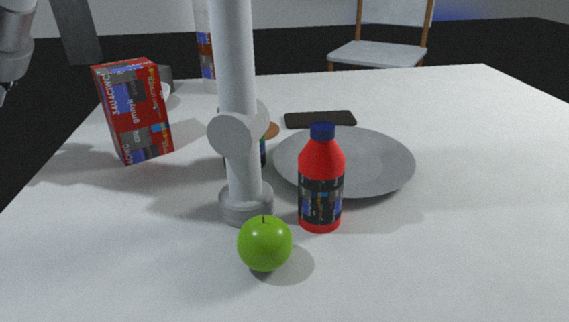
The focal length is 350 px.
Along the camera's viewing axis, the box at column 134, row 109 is 0.59 m out.
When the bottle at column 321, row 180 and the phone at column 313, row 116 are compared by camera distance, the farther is the phone.
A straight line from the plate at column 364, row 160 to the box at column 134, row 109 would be 0.40 m long.
